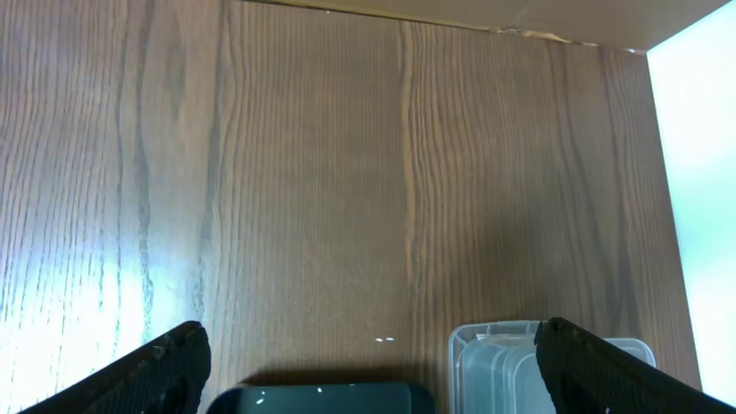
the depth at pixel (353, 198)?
380 millimetres.
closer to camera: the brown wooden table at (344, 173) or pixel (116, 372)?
Pixel (116, 372).
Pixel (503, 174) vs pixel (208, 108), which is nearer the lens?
Pixel (208, 108).
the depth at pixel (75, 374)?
302 millimetres.
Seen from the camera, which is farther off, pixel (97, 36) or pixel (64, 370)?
Pixel (97, 36).
